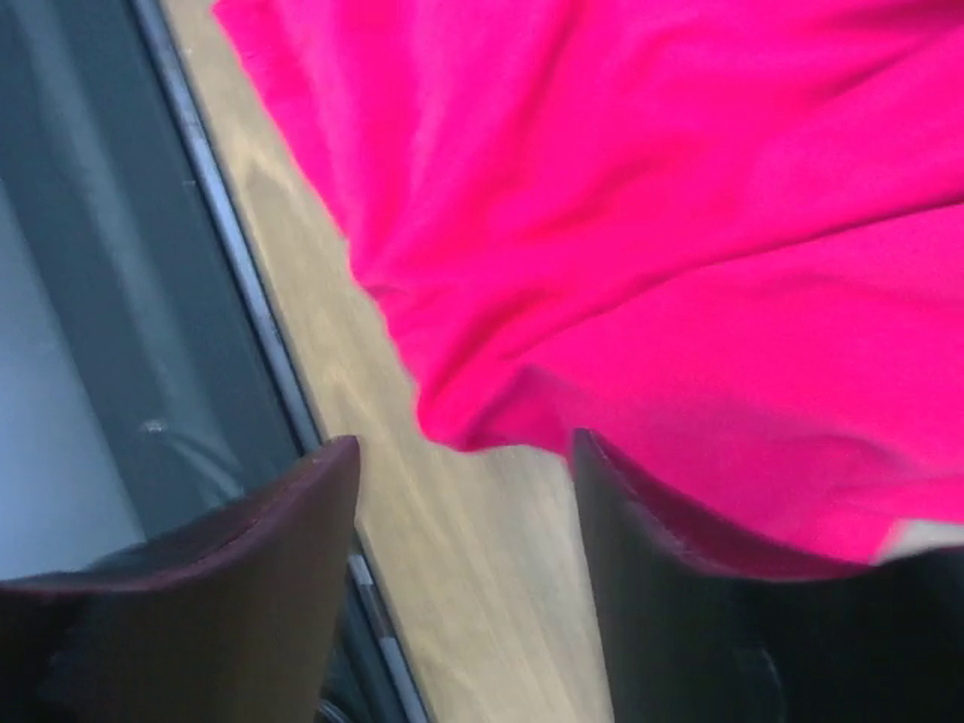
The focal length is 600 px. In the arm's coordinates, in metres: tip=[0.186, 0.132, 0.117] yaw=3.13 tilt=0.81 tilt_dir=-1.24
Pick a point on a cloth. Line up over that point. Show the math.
Cloth: at (654, 225)
Spot straight below the gripper: (553, 385)
Error right in the picture ≈ 0.040 m
Error up in the picture ≈ 0.058 m
Picture right, in the arm's axes = (cos(yaw), sin(yaw)) = (cos(3.13), sin(3.13)) = (-1.000, 0.012)
Picture up, in the arm's axes = (-sin(yaw), cos(yaw)) = (-0.012, -1.000)
Move = error right × picture right + error up × picture up = 0.040 × (-1.000, 0.012) + 0.058 × (-0.012, -1.000) = (-0.041, -0.058) m
Target = tip + move = (0.186, 0.132) + (-0.041, -0.058) = (0.145, 0.074) m
Length of the move = √((-0.041)² + (-0.058)²) = 0.071 m
Lined up before moving (within 0.02 m)? 0.071 ≥ 0.02, so no
